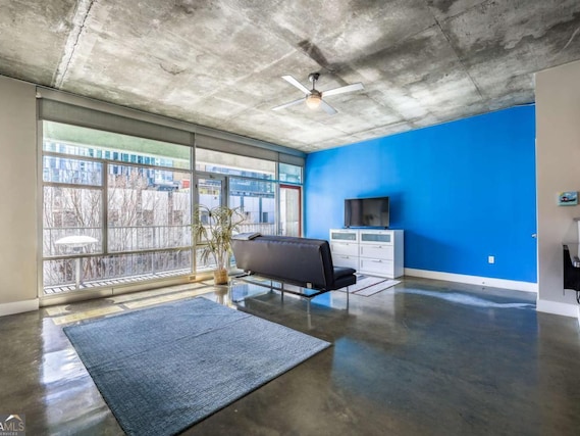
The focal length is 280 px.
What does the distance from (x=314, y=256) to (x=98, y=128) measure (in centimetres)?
391

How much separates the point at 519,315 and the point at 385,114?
3.56 meters

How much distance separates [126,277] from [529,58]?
6.47m

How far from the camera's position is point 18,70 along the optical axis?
340 cm

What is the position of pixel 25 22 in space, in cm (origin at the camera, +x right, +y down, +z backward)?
(-242, -179, -255)

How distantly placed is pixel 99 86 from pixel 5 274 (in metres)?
2.75

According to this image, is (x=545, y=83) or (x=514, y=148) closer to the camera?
(x=545, y=83)

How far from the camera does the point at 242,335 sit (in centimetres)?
294

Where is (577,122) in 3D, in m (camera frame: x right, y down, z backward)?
(3.40, -1.13, -3.37)

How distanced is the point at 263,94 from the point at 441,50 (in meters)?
2.31

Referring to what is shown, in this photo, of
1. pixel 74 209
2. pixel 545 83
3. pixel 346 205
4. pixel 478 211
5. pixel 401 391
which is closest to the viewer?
pixel 401 391

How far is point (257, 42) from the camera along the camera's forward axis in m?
2.89

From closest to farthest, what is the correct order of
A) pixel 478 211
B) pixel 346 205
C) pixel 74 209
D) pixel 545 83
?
pixel 545 83
pixel 74 209
pixel 478 211
pixel 346 205

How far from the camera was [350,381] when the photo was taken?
211 cm

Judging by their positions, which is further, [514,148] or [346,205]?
[346,205]

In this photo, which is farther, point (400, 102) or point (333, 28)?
point (400, 102)

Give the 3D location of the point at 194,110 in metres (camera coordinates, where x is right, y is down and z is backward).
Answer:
(-1.63, -1.82, -4.75)

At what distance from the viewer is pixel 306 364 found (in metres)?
2.36

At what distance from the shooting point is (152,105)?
4.53 m

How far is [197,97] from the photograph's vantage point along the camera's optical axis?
13.9 ft

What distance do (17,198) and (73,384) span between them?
2963 millimetres

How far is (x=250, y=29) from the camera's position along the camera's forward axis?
8.80 ft

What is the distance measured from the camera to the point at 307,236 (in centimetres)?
790
